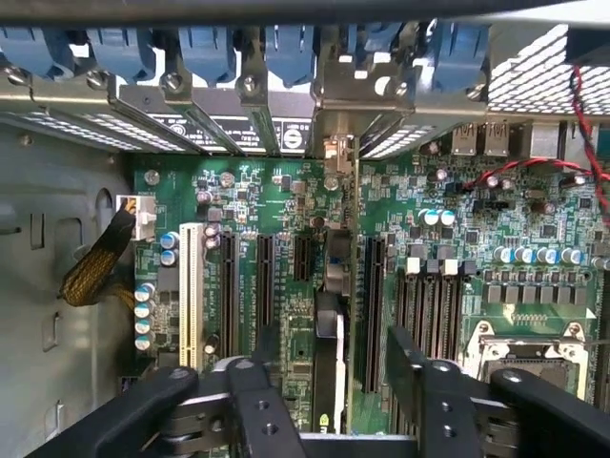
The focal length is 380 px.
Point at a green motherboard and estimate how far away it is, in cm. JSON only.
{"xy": [502, 296], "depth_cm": 21.6}
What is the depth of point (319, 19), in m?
0.06
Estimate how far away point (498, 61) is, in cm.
11.4
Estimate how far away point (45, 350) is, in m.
0.15
